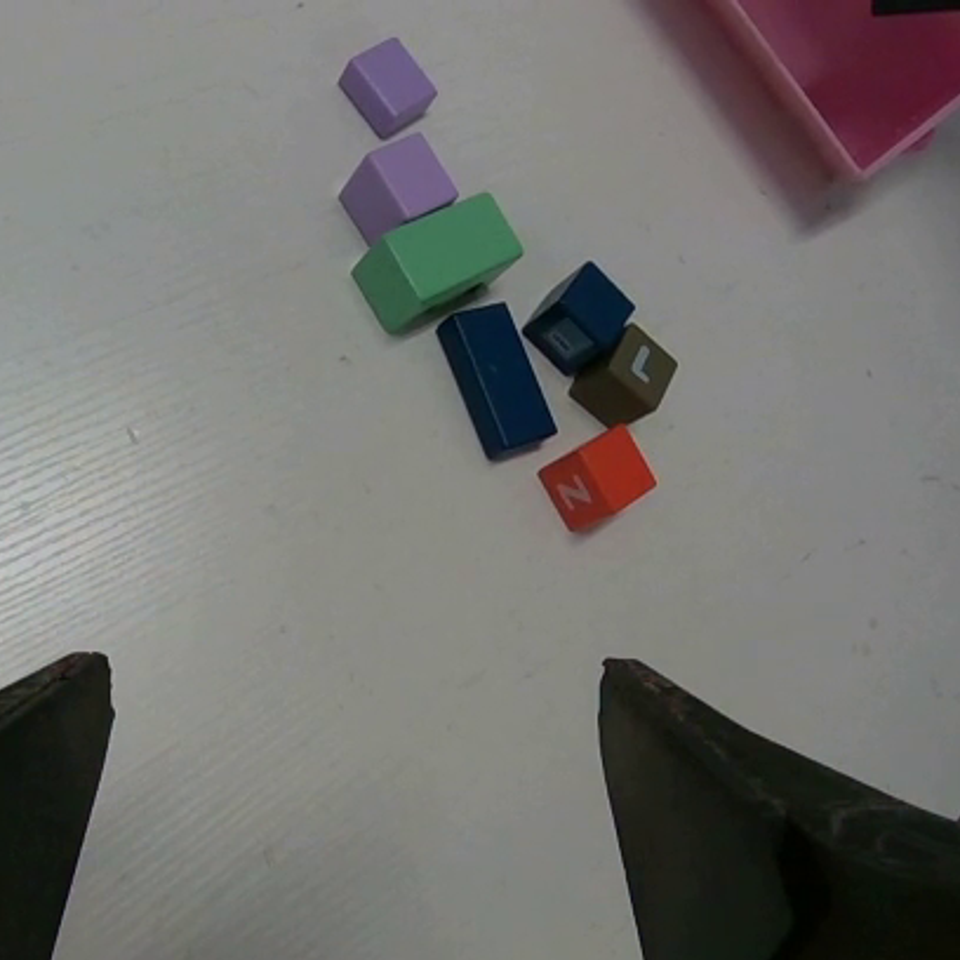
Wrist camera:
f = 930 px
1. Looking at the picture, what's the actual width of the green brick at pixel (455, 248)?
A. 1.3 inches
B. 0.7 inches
A.
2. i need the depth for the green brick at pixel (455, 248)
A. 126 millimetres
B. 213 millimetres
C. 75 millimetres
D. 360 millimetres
D.
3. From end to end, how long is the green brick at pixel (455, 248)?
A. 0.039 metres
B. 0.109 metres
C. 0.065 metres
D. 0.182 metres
C.
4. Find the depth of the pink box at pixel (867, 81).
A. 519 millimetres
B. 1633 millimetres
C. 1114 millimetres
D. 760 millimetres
A.
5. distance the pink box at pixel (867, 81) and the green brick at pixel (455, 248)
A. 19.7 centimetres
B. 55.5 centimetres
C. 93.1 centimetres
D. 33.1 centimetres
D.
